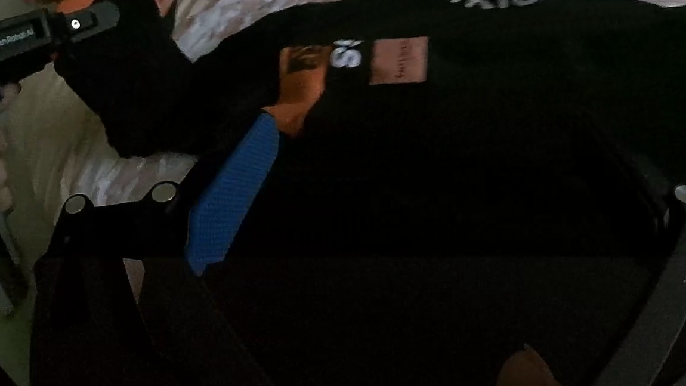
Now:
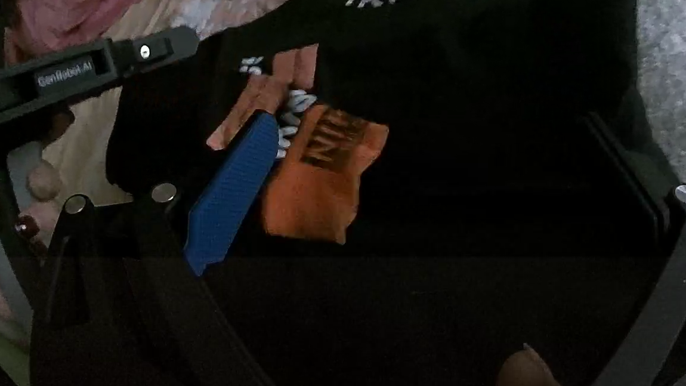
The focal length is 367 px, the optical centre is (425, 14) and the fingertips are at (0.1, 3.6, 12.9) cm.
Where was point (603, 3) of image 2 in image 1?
out of view
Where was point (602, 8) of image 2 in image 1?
out of view
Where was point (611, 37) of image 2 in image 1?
out of view
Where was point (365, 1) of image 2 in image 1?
[474, 1]
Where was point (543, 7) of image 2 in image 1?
[648, 38]
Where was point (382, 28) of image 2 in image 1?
[488, 31]
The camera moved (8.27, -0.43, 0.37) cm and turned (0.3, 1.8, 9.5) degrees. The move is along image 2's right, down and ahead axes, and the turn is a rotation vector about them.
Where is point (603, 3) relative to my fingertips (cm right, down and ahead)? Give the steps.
In image 1: out of view, so can't triangulate
Depth: about 21.6 cm
Right of the camera: about 11.5 cm
Down from the camera: about -0.7 cm
From the fingertips = (right, down, depth) - fingertips = (11.5, -0.7, 21.6) - (0.1, 3.6, 12.9) = (11.4, -4.3, 8.7) cm
Between the fingers? no
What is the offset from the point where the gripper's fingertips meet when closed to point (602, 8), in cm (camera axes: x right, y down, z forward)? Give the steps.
In image 1: out of view, so can't triangulate
Depth: about 21.4 cm
Right of the camera: about 11.3 cm
Down from the camera: about -0.4 cm
From the fingertips = (right, down, depth) - fingertips = (11.3, -0.4, 21.4) - (0.1, 3.6, 12.9) = (11.2, -4.0, 8.5) cm
Between the fingers? no
